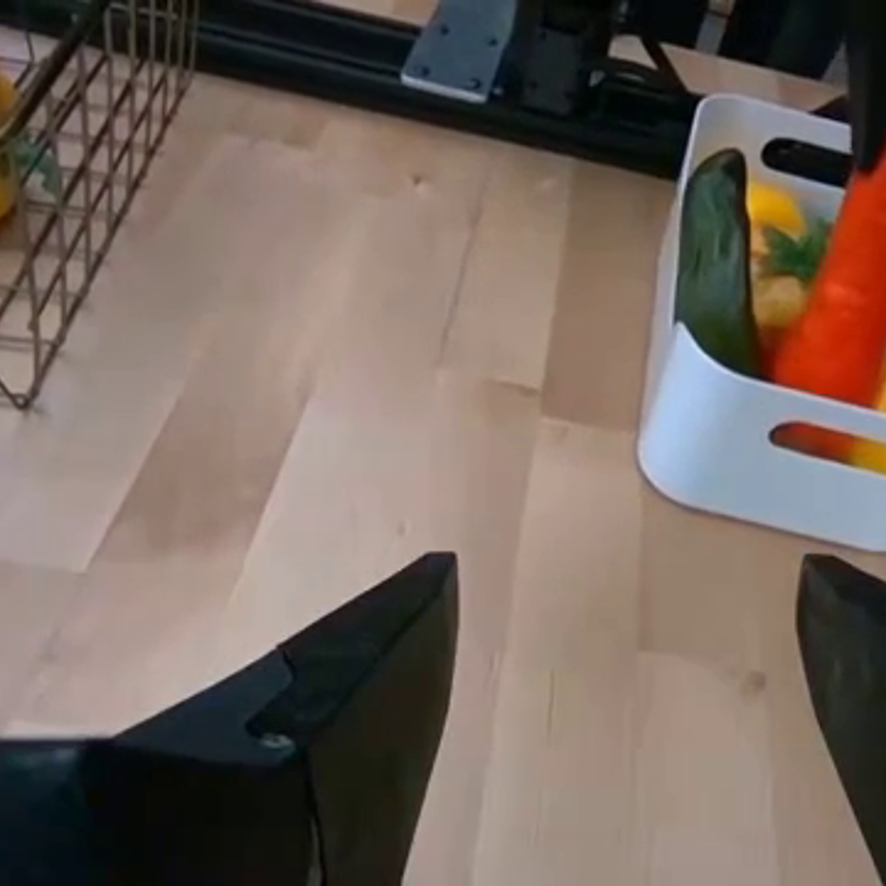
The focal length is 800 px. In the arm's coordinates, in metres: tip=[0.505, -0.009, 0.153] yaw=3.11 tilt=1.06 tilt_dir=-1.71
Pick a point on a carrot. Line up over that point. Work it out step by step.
Carrot: pixel (838, 345)
Spot straight below the gripper: (475, 872)
Offset right in the image: about 0.104 m
Offset up in the image: about 0.147 m
Image right, in the arm's axes = (cos(yaw), sin(yaw)) = (cos(3.11), sin(3.11)) = (-1.000, 0.032)
Image up, in the arm's axes = (-sin(yaw), cos(yaw)) = (-0.032, -1.000)
Move = offset right * image right + offset up * image up = 0.104 * (-1.000, 0.032) + 0.147 * (-0.032, -1.000) = (-0.109, -0.144) m
Goal = tip + move = (0.505, -0.009) + (-0.109, -0.144) = (0.396, -0.153) m
Distance to move = sqrt((-0.109)^2 + (-0.144)^2) = 0.181 m
Already lined up (within 0.02 m)? 0.181 >= 0.02, so no
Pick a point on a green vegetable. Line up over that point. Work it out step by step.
Green vegetable: pixel (712, 274)
Spot straight below the gripper: (475, 872)
Offset right in the image: about 0.067 m
Offset up in the image: about 0.186 m
Image right, in the arm's axes = (cos(yaw), sin(yaw)) = (cos(3.11), sin(3.11)) = (-1.000, 0.032)
Image up, in the arm's axes = (-sin(yaw), cos(yaw)) = (-0.032, -1.000)
Move = offset right * image right + offset up * image up = 0.067 * (-1.000, 0.032) + 0.186 * (-0.032, -1.000) = (-0.073, -0.184) m
Goal = tip + move = (0.505, -0.009) + (-0.073, -0.184) = (0.432, -0.193) m
Distance to move = sqrt((-0.073)^2 + (-0.184)^2) = 0.198 m
Already lined up (within 0.02 m)? 0.198 >= 0.02, so no
